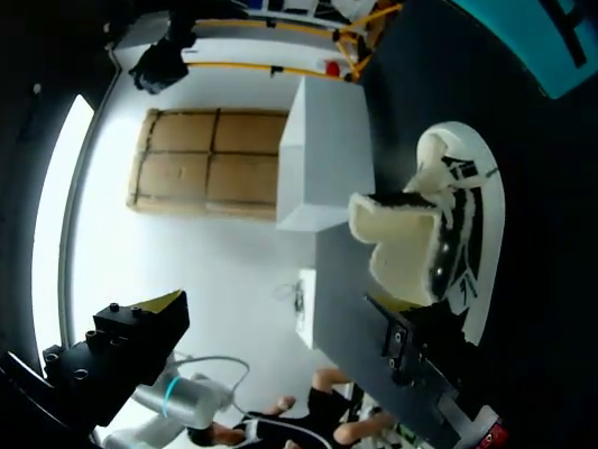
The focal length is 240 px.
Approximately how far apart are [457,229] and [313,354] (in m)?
1.68

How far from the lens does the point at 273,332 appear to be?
153.7 centimetres

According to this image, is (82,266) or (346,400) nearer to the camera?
(346,400)

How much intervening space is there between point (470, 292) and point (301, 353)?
1.64 metres

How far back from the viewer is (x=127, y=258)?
4.528 ft

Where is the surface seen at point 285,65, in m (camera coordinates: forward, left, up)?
(1.881, 0.095, 1.491)

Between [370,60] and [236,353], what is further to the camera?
[236,353]

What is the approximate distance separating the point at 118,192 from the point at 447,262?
197.8cm

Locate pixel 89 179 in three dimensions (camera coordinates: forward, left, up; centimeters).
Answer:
(138.2, 173.9, 35.9)

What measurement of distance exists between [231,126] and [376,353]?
163.5 centimetres

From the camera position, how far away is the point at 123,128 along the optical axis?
4.925ft

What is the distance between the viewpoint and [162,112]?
4.889 feet

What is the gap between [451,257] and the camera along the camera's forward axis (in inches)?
6.25

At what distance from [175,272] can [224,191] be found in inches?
25.95

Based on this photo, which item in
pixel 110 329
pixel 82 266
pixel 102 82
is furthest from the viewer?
pixel 102 82

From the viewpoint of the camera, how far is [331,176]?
412 millimetres

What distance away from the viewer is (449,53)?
201mm

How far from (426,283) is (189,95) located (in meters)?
2.11

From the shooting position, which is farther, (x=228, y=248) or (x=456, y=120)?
(x=228, y=248)

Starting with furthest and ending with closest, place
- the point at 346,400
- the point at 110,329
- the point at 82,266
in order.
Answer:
1. the point at 82,266
2. the point at 346,400
3. the point at 110,329

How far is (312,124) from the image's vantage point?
41.9 centimetres

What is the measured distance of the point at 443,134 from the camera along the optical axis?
185 mm

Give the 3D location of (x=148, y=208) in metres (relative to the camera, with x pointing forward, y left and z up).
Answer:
(1.377, 1.012, 0.101)
